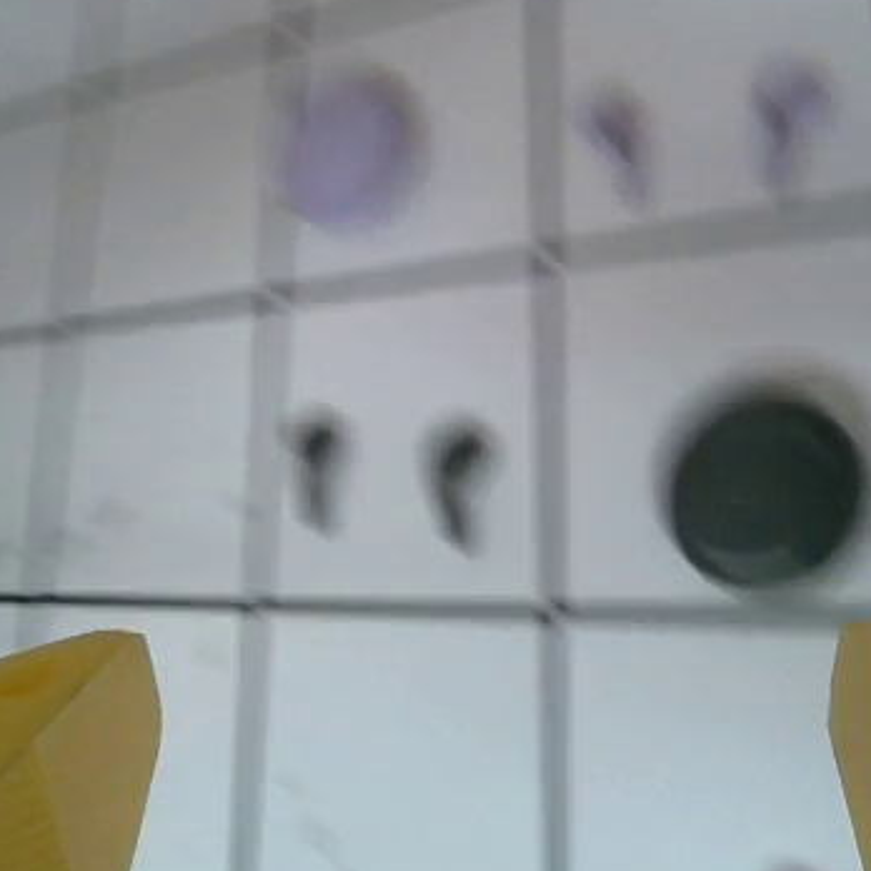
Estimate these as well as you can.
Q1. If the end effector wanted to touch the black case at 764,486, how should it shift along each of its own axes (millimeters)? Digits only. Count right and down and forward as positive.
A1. [66, 67, 121]

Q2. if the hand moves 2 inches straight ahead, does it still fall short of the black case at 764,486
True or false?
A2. True.

